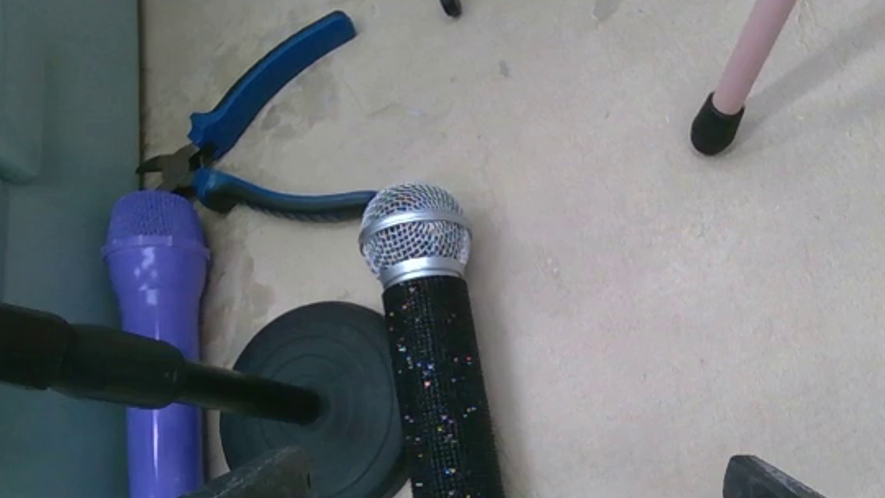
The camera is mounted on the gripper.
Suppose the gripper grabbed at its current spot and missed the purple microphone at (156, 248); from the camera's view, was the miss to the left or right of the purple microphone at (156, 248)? Right
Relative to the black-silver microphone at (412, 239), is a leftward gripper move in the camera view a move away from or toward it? Toward
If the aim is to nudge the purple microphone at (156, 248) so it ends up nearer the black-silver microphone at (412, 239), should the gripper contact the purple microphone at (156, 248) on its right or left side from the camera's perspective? Left
